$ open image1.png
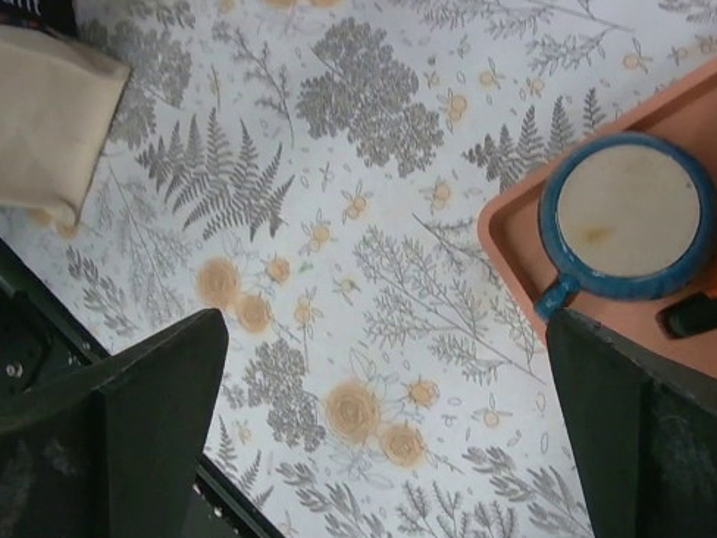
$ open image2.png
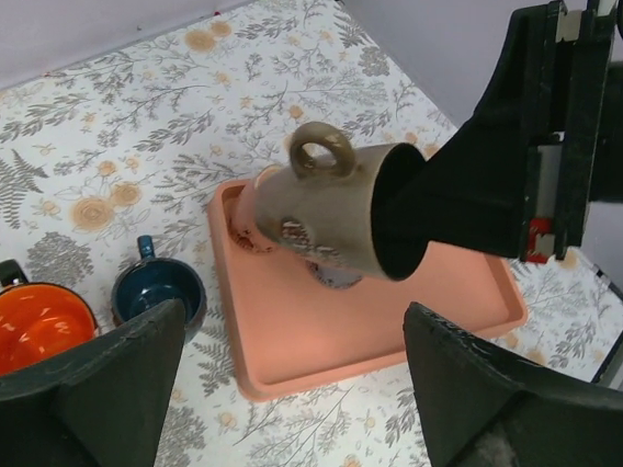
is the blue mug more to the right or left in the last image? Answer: Left.
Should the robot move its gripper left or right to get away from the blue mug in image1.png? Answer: Left.
